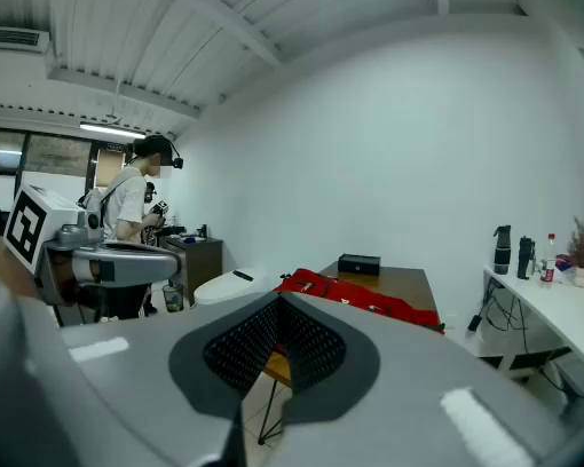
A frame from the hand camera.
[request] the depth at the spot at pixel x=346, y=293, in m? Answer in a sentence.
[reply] That's 0.49 meters.
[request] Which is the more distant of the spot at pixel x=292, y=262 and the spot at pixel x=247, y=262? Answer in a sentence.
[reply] The spot at pixel x=247, y=262 is more distant.
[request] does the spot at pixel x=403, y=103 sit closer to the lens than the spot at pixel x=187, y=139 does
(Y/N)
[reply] Y
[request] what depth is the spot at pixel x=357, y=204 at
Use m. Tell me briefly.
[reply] 1.09 meters from the camera.
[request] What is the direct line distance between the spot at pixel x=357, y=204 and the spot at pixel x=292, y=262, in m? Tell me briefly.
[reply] Around 0.69 meters.
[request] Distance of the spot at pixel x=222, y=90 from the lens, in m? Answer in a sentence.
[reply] That's 1.80 meters.
